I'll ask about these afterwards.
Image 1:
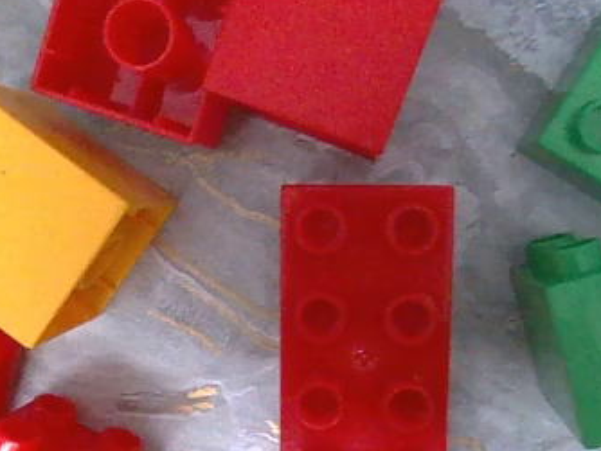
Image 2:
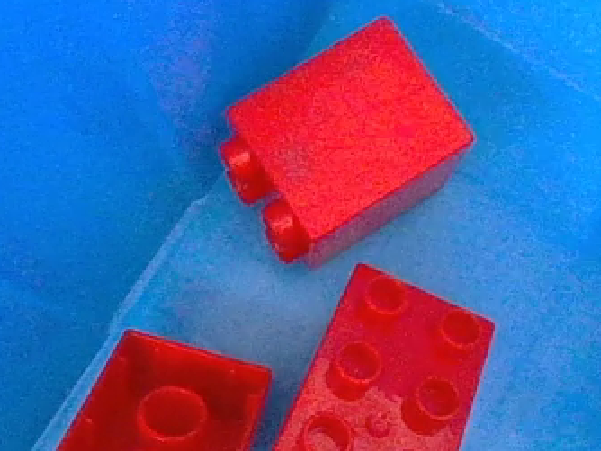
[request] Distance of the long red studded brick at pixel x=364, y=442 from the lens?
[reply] ~12.4 cm.
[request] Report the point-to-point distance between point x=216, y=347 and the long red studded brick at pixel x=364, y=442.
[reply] ~4.7 cm.
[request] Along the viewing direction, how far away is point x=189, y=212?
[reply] ~16.5 cm.
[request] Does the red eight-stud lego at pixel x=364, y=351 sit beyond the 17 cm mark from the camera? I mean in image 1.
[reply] No.
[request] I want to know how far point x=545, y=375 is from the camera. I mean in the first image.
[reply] ~13.1 cm.
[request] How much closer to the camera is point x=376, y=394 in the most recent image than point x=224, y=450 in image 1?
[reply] 2.4 cm.
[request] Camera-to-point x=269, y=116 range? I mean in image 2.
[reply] ~13.9 cm.
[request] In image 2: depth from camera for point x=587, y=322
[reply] ~16.1 cm.
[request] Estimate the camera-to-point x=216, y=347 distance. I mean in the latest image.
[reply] ~15.8 cm.
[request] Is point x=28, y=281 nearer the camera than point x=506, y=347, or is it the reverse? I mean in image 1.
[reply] Point x=28, y=281.
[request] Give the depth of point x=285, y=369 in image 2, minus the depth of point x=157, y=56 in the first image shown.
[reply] 2.2 cm.
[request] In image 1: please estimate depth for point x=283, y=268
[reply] ~12.8 cm.
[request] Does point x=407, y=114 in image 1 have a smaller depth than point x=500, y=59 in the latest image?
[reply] Yes.
